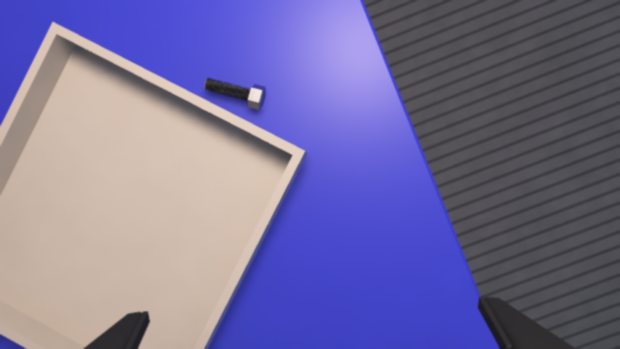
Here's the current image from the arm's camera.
the tray at (127, 202) depth - 288 mm
measured depth of the bolt at (238, 92) - 278 mm
more remote of the point at (370, 44) and the point at (456, 186) - the point at (456, 186)
